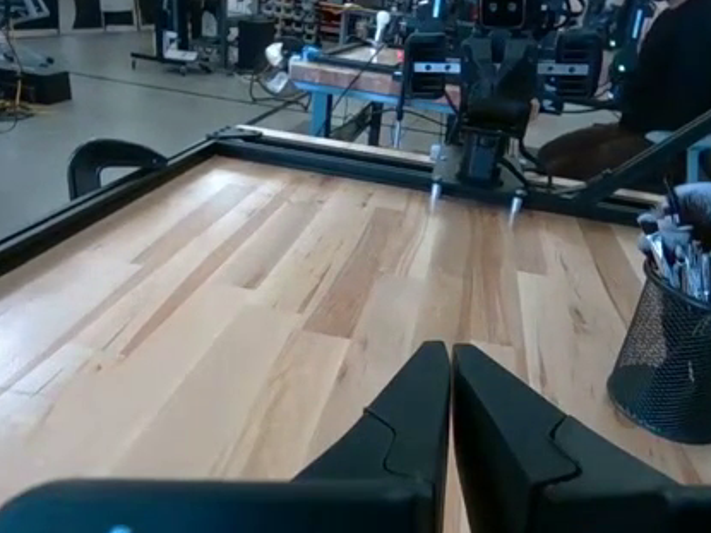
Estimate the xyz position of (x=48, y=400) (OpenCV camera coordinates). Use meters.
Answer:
(-0.174, 0.077, 0.332)

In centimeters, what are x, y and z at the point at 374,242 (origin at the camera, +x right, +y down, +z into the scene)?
(2.1, -2.5, 57.8)

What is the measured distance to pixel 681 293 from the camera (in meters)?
0.312

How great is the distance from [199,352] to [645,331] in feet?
0.975

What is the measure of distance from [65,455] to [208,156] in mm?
539

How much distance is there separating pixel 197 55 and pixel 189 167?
4.886 meters

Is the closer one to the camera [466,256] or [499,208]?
[466,256]

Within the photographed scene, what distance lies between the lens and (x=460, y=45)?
21.14 inches

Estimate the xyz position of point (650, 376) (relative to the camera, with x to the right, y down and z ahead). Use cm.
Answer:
(19.6, 7.3, 35.0)

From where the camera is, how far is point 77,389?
13.48 inches

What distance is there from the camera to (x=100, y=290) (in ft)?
1.461

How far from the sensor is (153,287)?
1.493 feet

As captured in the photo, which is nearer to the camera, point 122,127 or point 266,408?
point 266,408

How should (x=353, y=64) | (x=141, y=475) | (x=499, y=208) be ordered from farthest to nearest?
(x=353, y=64) → (x=499, y=208) → (x=141, y=475)

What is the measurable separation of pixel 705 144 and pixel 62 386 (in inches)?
33.09

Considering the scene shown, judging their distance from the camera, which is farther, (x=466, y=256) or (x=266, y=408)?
(x=466, y=256)

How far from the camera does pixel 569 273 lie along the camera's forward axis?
55.3cm

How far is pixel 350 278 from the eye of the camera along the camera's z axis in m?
0.501

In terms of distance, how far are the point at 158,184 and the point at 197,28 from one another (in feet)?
16.301

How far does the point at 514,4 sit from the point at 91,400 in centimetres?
48.5

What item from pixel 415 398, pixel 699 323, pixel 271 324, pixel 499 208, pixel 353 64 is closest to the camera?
pixel 415 398

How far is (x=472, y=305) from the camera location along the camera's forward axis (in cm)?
47.5

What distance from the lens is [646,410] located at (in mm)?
350
